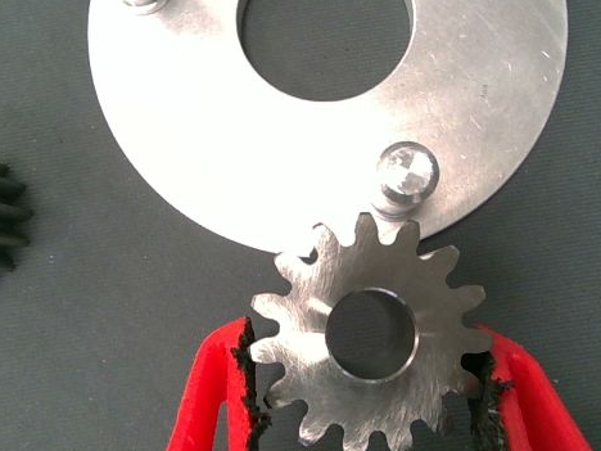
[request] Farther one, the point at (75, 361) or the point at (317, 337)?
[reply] the point at (75, 361)
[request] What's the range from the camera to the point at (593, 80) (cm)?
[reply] 14.1 centimeters
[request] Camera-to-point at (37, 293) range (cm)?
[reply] 14.4 centimeters
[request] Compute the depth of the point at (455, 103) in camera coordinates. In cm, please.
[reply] 13.6 centimeters
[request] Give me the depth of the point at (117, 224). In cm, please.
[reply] 14.4 centimeters
